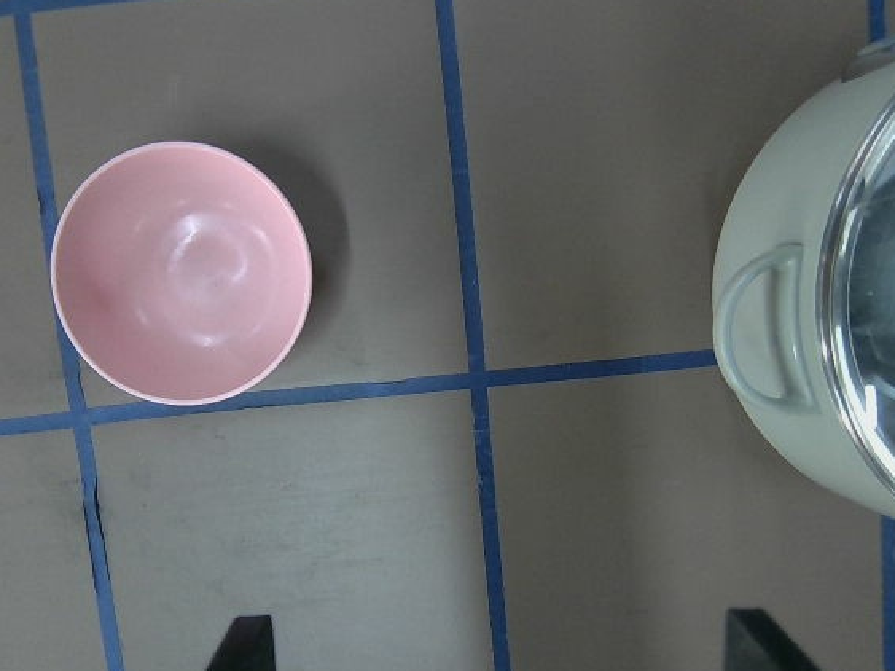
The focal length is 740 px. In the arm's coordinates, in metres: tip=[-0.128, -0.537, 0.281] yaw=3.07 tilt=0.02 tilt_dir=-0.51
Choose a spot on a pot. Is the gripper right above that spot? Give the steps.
Pot: pixel (825, 282)
Going straight down, the gripper lands at: (466, 416)
Error right in the picture ≈ 0.142 m
Error up in the picture ≈ 0.076 m
Picture right, in the arm's axes = (cos(yaw), sin(yaw)) = (cos(3.07), sin(3.07)) = (-0.997, 0.072)
Picture up, in the arm's axes = (-sin(yaw), cos(yaw)) = (-0.072, -0.997)
Move = error right × picture right + error up × picture up = 0.142 × (-0.997, 0.072) + 0.076 × (-0.072, -0.997) = (-0.147, -0.066) m
Target = tip + move = (-0.128, -0.537) + (-0.147, -0.066) = (-0.275, -0.603) m
Distance to move = √((-0.147)² + (-0.066)²) = 0.161 m
Lined up (within 0.02 m)? 0.161 ≥ 0.02, so no
